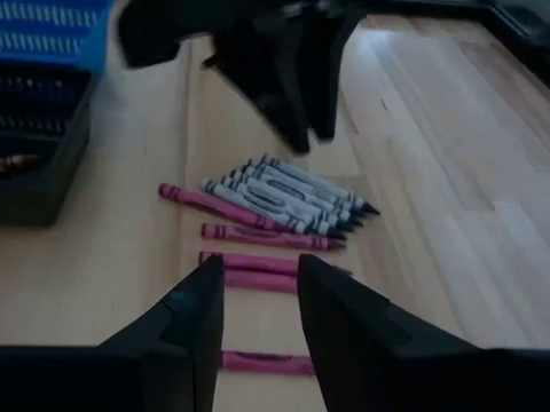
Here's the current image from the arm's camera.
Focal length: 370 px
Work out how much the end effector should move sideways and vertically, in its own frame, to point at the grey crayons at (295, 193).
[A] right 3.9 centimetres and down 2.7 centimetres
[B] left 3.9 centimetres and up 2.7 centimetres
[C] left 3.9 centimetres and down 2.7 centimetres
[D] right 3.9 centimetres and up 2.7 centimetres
A
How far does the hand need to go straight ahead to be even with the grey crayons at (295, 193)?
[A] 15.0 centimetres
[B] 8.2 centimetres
A
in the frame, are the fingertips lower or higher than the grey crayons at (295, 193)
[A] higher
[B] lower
B
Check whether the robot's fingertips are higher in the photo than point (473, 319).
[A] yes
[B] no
A
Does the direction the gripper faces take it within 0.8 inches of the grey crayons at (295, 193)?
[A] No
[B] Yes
A
